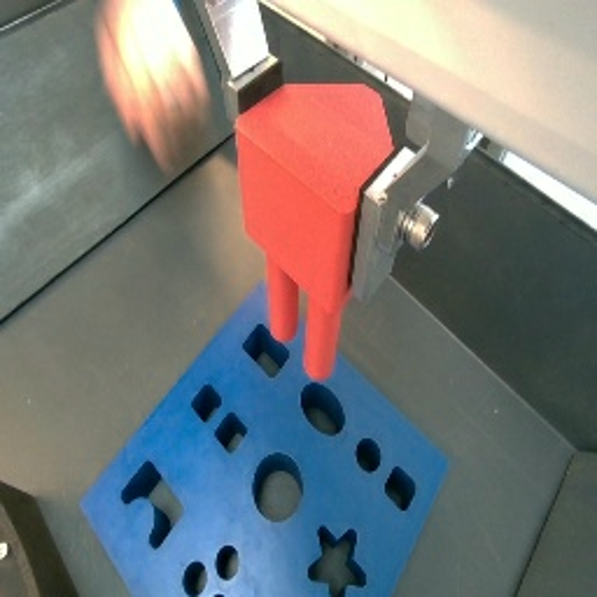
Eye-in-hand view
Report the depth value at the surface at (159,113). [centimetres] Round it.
50 cm

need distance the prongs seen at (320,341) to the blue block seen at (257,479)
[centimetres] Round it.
20 cm

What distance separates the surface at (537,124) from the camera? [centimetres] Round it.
6 cm

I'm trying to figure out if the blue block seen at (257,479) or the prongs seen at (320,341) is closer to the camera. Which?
the prongs

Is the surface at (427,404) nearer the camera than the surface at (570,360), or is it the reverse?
the surface at (570,360)

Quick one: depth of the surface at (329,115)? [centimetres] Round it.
13 cm

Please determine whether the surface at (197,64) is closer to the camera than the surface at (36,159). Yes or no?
no

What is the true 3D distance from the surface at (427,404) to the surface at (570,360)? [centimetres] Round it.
13 cm

